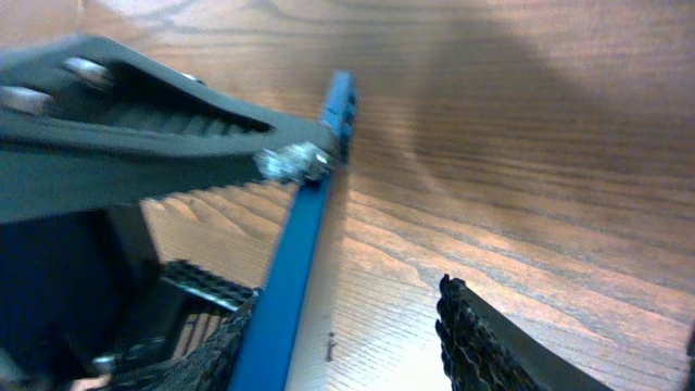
Relative to the camera, point 379,316 sits at a depth of 24.3 centimetres.
From the look of it, point 466,196 is 23.1 centimetres from the camera.
From the lens, point 150,167 is about 6.9 centimetres away.
Measured from the camera, point 73,355 is 10.8 centimetres away.
The range from the camera to point 518,234 is 21.1 centimetres.
